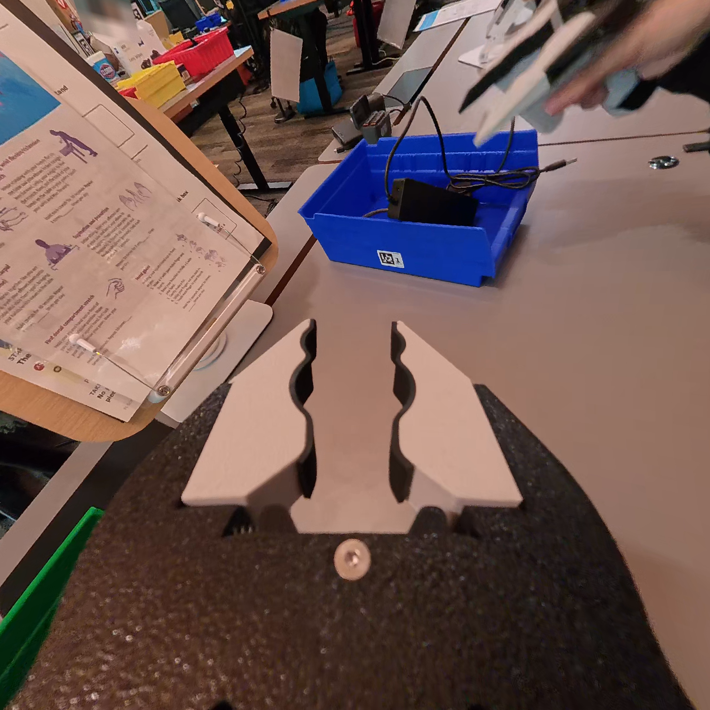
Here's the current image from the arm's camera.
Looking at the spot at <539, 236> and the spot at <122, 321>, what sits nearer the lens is the spot at <122, 321>.
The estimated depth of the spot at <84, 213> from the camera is 11.8 inches.
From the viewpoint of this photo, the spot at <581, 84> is 9.9 inches away.
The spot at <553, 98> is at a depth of 10.3 inches.
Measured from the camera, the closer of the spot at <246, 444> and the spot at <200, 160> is the spot at <246, 444>.
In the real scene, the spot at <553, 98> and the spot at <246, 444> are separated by 14.5 inches, point to point.
